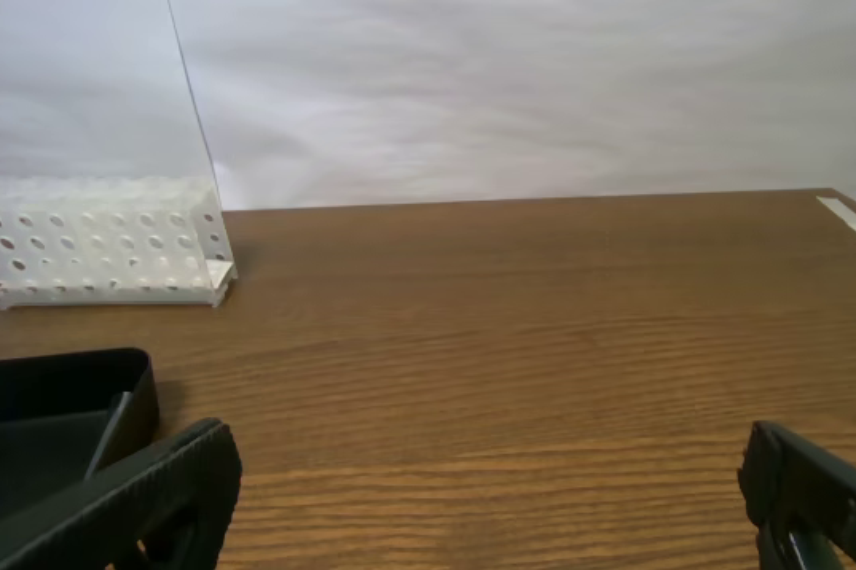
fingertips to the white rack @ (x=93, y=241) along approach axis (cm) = 27.2
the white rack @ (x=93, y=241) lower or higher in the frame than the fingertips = higher
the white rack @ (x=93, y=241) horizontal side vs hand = left
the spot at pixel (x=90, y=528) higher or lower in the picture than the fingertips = lower
